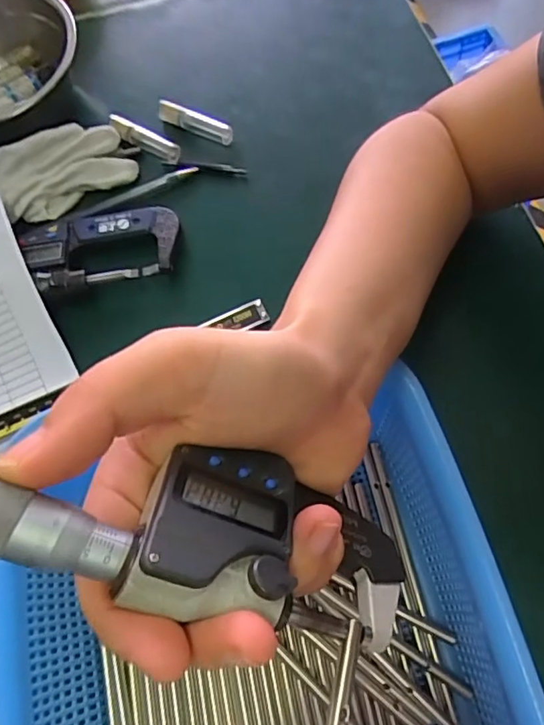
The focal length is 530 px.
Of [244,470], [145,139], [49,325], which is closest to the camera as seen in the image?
[244,470]

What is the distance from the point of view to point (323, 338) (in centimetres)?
18.3

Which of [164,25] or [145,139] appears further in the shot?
[164,25]

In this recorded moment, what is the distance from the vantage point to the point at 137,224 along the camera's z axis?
37.6cm

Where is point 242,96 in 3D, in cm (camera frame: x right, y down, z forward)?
(-1.8, -19.6, 42.0)

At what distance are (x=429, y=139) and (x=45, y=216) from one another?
26.3cm

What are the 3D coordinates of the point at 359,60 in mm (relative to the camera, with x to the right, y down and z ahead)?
(69, -223, 410)

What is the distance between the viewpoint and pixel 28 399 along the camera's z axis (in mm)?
352

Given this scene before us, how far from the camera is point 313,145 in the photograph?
15.61 inches

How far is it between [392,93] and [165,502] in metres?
0.366

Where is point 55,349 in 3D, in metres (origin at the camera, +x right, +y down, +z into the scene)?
(-0.130, -0.006, 0.355)

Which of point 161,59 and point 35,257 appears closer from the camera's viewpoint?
point 35,257

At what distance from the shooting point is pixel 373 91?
403 mm

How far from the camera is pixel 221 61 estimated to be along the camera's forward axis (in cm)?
43.4

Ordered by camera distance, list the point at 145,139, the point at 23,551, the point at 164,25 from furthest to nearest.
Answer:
1. the point at 164,25
2. the point at 145,139
3. the point at 23,551

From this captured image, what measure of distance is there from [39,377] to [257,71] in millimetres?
275

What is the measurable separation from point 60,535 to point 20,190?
12.56 inches

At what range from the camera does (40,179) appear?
1.283ft

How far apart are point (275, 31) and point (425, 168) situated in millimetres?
244

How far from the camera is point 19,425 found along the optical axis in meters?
0.343

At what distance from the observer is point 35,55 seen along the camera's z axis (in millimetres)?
440

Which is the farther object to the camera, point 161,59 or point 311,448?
point 161,59

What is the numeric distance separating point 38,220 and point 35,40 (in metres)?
0.145
